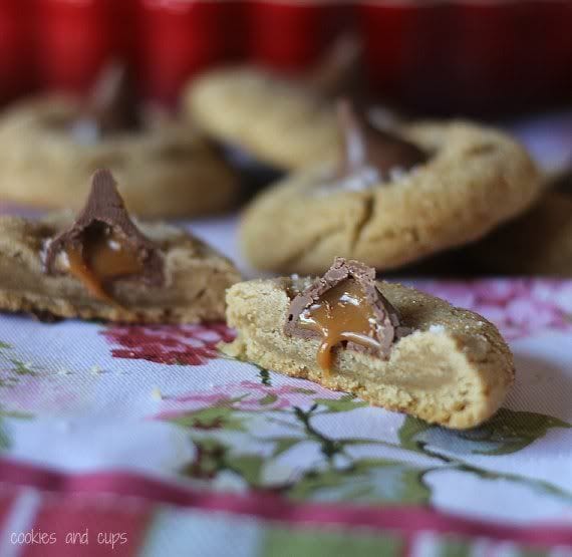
### In this image, is the chocolate kiss located at (372, 299) narrower than 4 cm?
yes

### Which of these two is further from the camera: the cookie located at (390, 198), the chocolate kiss located at (372, 299)?
the cookie

### Length of the cookie located at (390, 198) in cm?
6.7 cm

